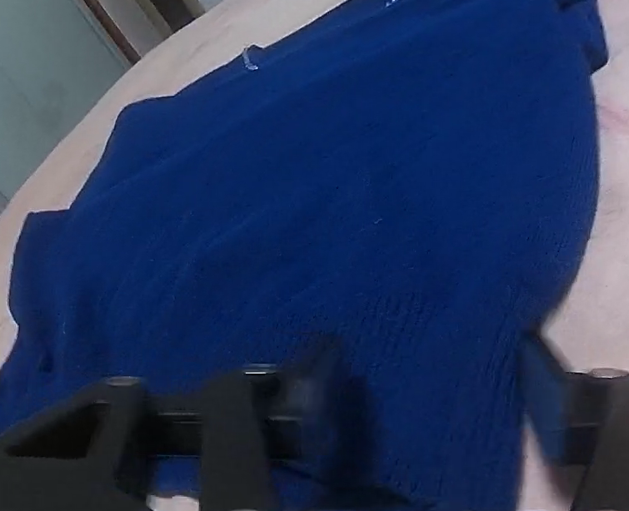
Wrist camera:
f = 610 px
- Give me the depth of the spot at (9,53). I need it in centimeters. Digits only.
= 137.0
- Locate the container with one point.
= Not in view
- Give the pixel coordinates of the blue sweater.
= (345,176)
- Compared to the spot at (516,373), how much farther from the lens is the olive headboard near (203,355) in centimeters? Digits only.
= Not in view
